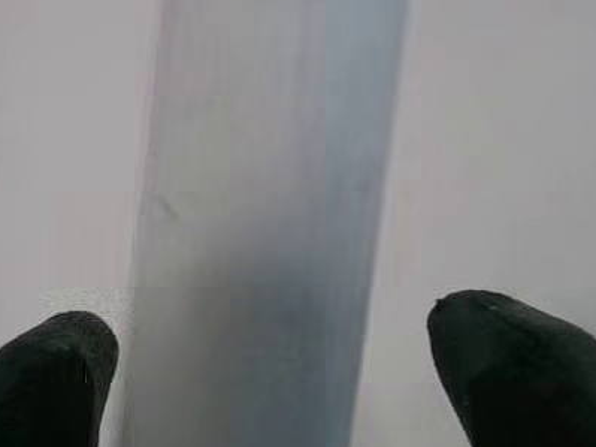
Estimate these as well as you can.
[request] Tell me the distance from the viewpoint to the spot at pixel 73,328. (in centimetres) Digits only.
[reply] 8.9
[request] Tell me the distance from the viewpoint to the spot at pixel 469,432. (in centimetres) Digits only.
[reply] 8.8
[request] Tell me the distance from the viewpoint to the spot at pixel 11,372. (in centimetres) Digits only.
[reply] 7.3
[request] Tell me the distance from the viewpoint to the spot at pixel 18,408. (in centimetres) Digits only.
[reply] 6.7
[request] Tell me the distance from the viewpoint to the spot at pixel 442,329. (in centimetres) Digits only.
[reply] 9.8
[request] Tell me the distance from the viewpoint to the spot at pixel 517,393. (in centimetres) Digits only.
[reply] 7.7
